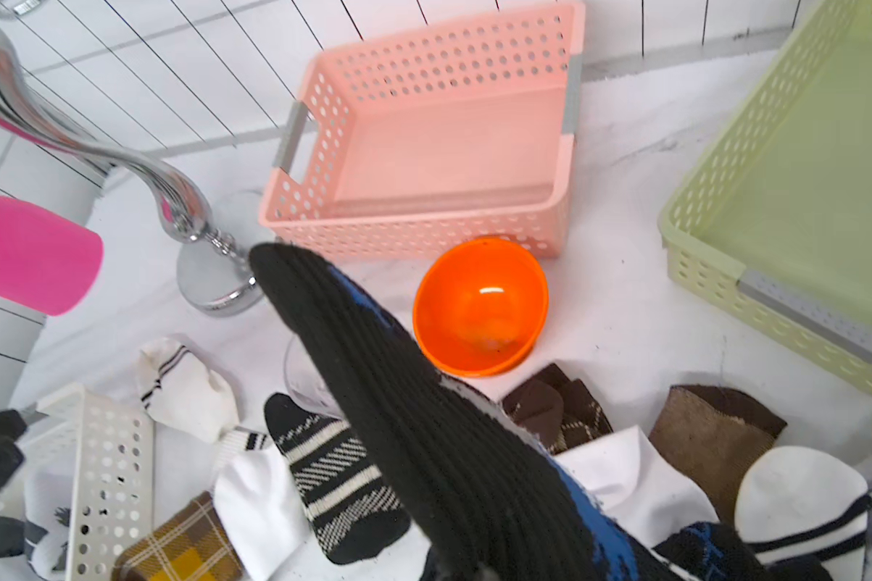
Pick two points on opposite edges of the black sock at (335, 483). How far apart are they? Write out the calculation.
True size ~ 15.6 cm
Edges: (284, 394), (377, 554)
Size in the image = sqrt((377 - 284)**2 + (554 - 394)**2) = 185 px
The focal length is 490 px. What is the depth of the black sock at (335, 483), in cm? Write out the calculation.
Distance = focal length * true size / size in the image = 490 * 15.6 / 185 = 41.3 cm
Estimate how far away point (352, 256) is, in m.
0.50
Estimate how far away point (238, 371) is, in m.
0.52
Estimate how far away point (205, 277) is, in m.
0.56
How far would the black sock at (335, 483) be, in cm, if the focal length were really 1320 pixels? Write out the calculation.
Distance = focal length * true size / size in the image = 1320 * 15.6 / 185 = 111.3 cm
